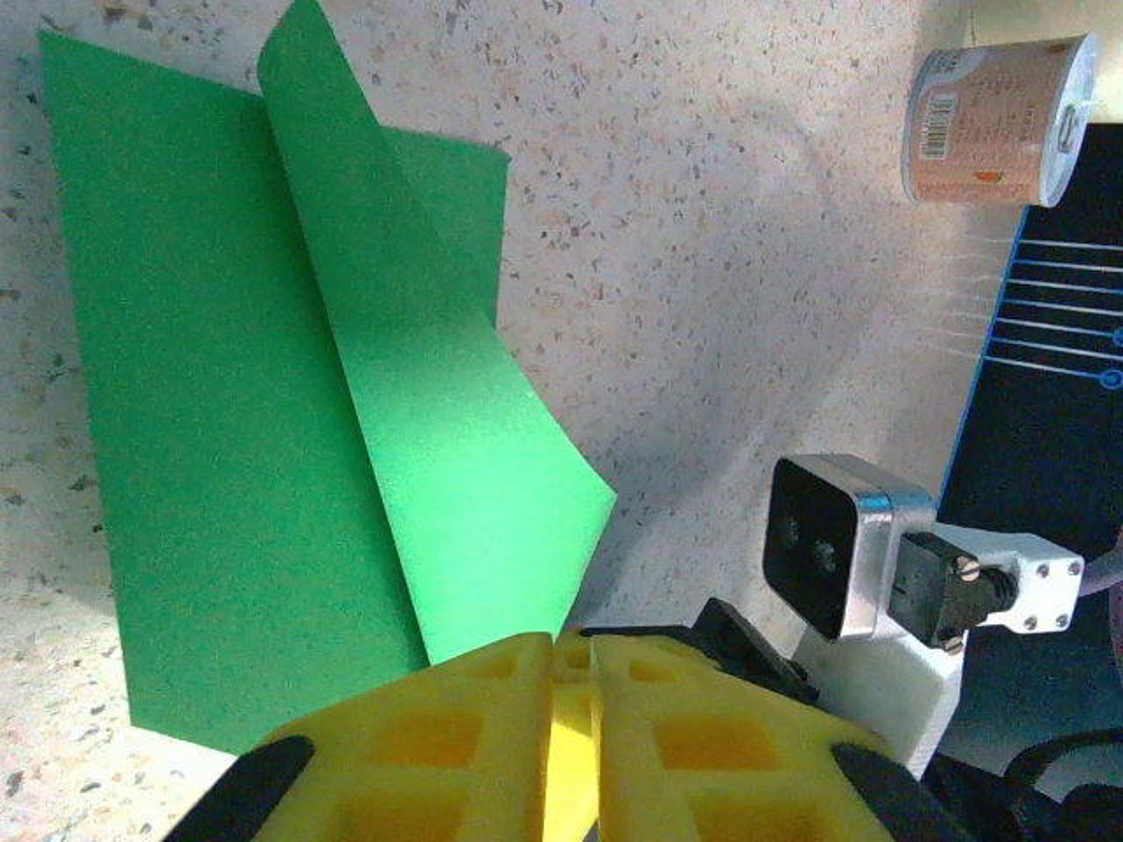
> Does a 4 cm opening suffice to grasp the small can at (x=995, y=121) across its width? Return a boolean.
false
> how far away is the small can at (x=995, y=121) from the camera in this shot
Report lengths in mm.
311
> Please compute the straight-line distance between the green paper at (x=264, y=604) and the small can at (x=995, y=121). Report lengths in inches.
14.1
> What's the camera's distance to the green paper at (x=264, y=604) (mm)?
137
